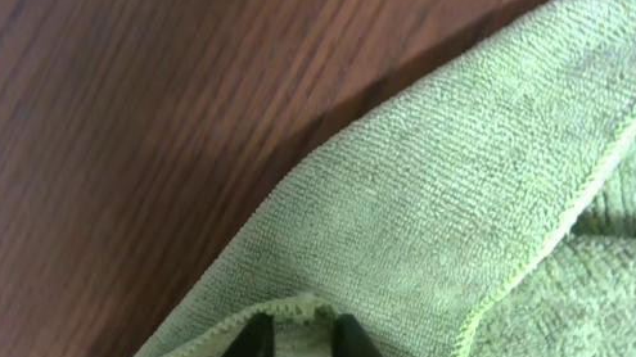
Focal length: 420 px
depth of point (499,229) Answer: 10.9 centimeters
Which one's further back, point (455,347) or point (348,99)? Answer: point (348,99)
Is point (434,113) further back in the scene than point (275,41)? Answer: no
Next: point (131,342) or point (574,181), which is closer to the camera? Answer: point (574,181)
